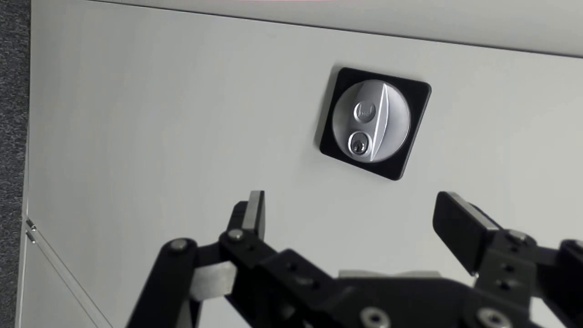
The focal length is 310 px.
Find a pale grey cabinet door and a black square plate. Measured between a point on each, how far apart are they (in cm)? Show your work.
Pale grey cabinet door: pixel (182, 114), depth ≈ 46.4 cm
Black square plate: pixel (412, 98), depth ≈ 27.7 cm
Difference in the image plane ≈ 26.8 cm
Depth difference = 46.4 - 27.7 = 18.7 cm
Straight-line distance = sqrt(difference in the image plane^2 + depth difference^2) = sqrt(26.8^2 + 18.7^2) = 32.7 cm
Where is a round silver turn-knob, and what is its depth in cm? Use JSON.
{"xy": [370, 120], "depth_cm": 28.7}
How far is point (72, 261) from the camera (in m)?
0.753
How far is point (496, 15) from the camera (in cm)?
24.6
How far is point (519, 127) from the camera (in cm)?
23.9
